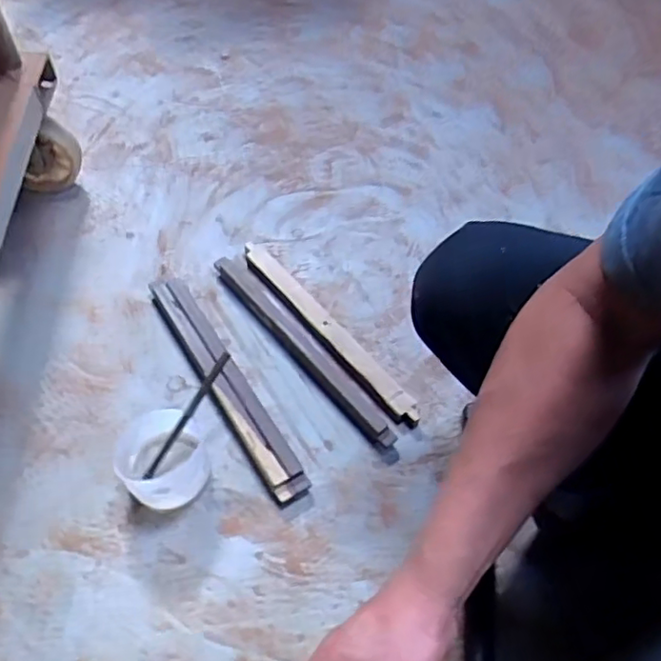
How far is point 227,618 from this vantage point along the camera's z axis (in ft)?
2.112

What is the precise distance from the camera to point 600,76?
4.054 feet

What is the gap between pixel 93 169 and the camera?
101.8 cm

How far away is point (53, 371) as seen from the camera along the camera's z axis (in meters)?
0.804

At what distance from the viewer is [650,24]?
134.4 cm

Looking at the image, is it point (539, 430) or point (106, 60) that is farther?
point (106, 60)

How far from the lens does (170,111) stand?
1.126 m

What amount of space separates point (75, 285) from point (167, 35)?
0.650 meters

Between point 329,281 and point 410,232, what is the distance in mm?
168

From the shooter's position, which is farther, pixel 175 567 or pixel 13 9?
pixel 13 9

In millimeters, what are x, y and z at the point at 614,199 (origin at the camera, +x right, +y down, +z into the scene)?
(464, -214, 1011)

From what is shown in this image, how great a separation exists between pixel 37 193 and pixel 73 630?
0.645 meters

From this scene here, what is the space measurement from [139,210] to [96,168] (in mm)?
127

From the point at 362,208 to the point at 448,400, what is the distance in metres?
0.357

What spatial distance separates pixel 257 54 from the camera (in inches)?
48.13

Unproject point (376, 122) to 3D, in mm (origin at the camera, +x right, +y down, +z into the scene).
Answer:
(82, -371, 1104)

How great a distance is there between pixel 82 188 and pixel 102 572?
1.992 feet

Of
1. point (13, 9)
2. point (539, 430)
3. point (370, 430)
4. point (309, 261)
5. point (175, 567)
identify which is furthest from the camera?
point (13, 9)

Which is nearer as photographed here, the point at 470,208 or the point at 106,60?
the point at 470,208

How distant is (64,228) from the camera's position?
36.84 inches

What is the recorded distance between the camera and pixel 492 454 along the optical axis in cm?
39.7

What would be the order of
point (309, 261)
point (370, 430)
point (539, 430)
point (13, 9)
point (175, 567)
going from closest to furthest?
1. point (539, 430)
2. point (175, 567)
3. point (370, 430)
4. point (309, 261)
5. point (13, 9)

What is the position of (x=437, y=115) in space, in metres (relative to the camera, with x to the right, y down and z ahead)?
(0.196, -0.394, 1.134)
